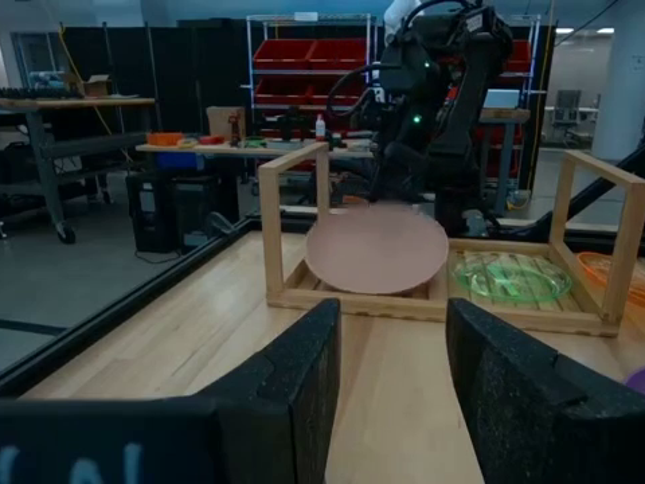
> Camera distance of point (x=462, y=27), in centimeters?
Looks like 58.5 cm.
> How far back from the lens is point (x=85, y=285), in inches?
Its depth is about 107.6 in.
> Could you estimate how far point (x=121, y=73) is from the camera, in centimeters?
I'd say 410.6 cm.
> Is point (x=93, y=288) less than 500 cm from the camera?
Yes.
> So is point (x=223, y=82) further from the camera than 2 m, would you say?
Yes.
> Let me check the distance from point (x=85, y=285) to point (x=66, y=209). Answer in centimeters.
Somewhere around 214.0 cm.
